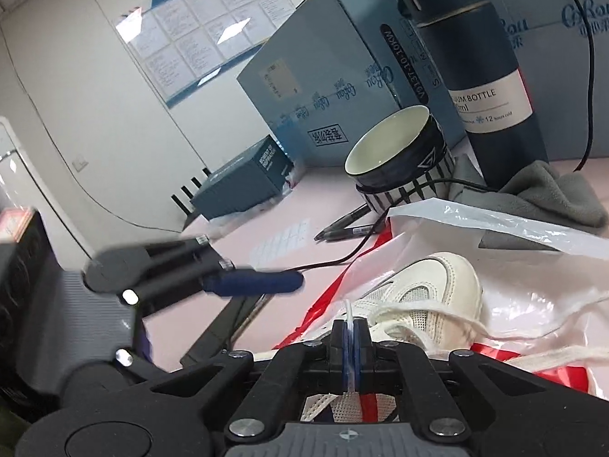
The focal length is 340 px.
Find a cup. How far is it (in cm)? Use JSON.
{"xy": [403, 153], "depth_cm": 31.0}
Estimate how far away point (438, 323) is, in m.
0.180
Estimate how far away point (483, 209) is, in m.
0.231
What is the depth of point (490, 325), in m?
0.205
